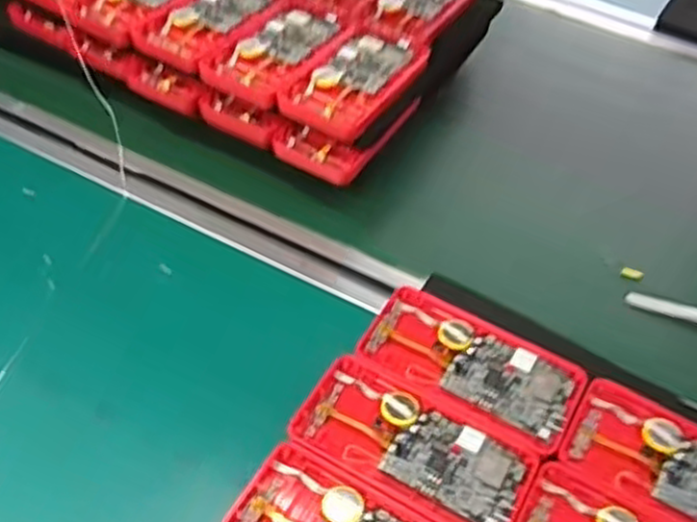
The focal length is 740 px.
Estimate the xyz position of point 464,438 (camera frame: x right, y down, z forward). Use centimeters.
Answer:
(6.2, 9.5, 39.1)

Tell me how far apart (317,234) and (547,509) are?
0.966ft

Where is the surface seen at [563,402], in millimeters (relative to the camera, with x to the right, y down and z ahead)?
(120, 79, 410)

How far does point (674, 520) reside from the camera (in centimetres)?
37.1

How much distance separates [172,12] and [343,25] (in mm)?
130

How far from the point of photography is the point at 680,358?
0.55m

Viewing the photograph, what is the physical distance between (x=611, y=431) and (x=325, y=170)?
0.24 meters

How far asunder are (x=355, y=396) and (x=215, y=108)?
0.817 feet

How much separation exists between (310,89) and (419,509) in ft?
0.96

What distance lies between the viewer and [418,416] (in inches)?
15.61

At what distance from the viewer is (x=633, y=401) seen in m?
0.41

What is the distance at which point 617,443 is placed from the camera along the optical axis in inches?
15.64

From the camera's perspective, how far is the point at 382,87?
524mm

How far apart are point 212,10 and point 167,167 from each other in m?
0.13

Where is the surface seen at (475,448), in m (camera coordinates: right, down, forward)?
(0.067, 0.100, 0.388)

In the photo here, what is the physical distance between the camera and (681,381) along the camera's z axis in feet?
1.78

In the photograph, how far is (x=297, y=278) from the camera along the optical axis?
57.1 centimetres

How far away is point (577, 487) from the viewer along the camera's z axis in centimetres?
37.6
